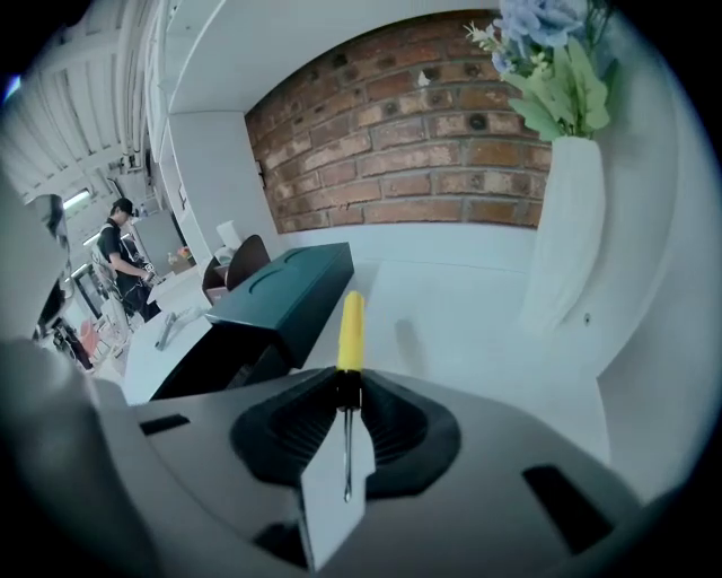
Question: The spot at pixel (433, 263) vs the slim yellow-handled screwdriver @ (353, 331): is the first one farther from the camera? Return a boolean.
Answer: true

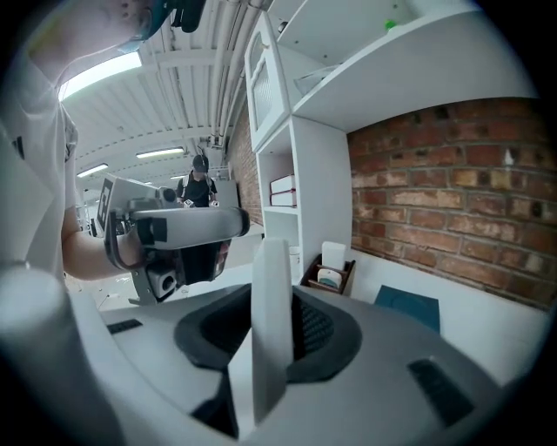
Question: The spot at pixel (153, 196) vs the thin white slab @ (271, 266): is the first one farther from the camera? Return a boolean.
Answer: true

